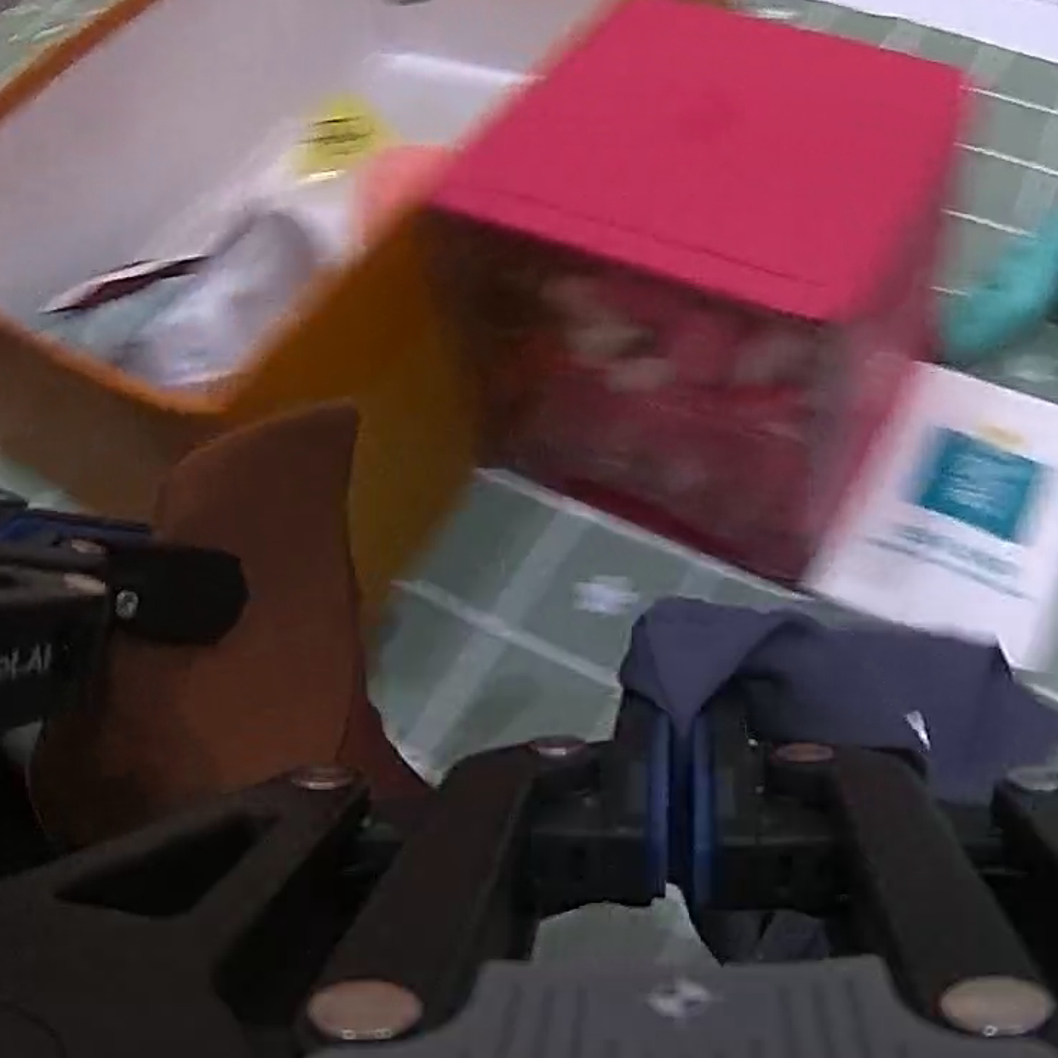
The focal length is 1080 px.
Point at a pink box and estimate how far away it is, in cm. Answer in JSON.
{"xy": [688, 239], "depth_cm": 25.7}
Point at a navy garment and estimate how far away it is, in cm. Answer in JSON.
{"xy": [744, 646], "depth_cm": 13.7}
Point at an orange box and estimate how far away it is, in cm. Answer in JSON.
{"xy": [129, 128], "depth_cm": 39.5}
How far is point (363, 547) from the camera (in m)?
0.306
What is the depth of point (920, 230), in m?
0.280
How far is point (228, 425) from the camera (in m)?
0.230
